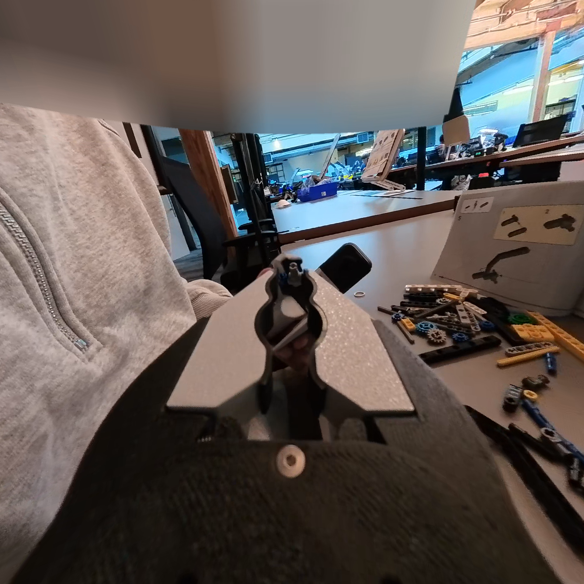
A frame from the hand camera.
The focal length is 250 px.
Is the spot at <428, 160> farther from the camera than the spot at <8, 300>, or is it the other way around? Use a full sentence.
Between the spot at <428, 160> and the spot at <8, 300>, the one lying at greater depth is the spot at <428, 160>.

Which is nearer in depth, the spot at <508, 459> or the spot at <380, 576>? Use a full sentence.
Weighing the spot at <508, 459> against the spot at <380, 576> for camera distance, the nearer is the spot at <380, 576>.

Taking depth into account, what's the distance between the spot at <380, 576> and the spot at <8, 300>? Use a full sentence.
The spot at <380, 576> and the spot at <8, 300> sit about 16.3 cm from each other.

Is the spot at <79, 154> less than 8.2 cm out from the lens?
No

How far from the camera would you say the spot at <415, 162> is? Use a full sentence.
The estimated depth of the spot at <415, 162> from the camera is 444.1 cm.

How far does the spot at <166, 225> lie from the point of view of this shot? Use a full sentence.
The distance from the camera to the spot at <166, 225> is 26.8 cm.

